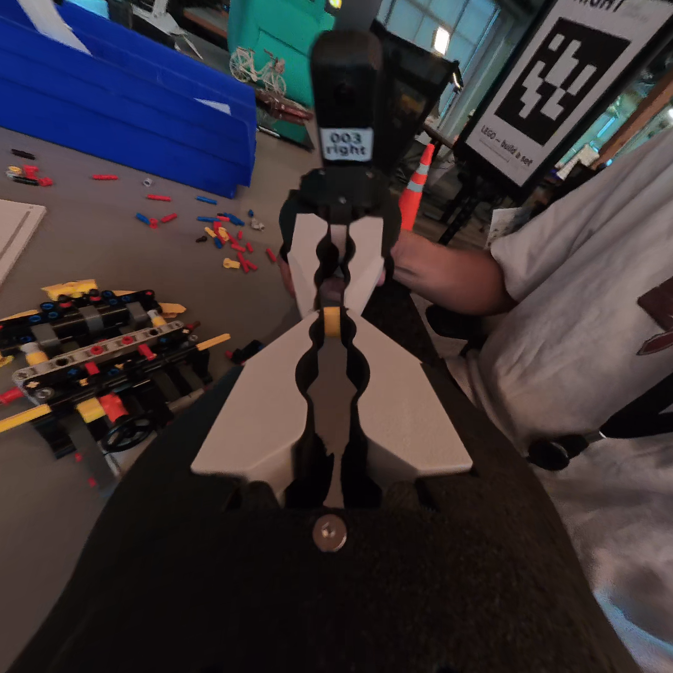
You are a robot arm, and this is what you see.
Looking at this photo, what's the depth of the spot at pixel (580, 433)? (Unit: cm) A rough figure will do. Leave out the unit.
27
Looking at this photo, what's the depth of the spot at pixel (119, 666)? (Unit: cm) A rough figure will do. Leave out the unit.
4
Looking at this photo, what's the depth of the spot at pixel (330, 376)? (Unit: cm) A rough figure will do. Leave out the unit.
26
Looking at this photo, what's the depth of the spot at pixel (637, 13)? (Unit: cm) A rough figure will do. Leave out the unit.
43
